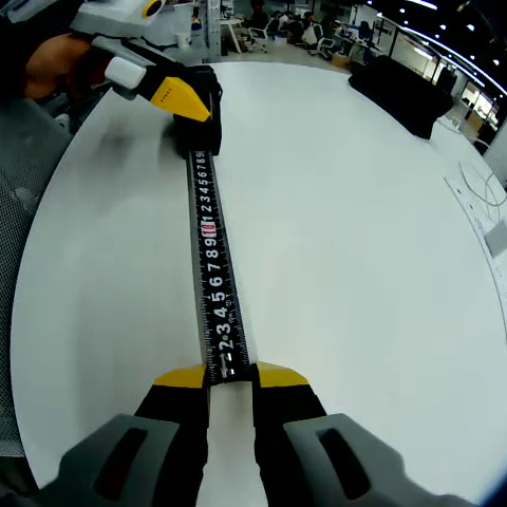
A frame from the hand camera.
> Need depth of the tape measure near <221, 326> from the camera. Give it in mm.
Around 120 mm.
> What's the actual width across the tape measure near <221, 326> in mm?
My estimate is 23 mm.
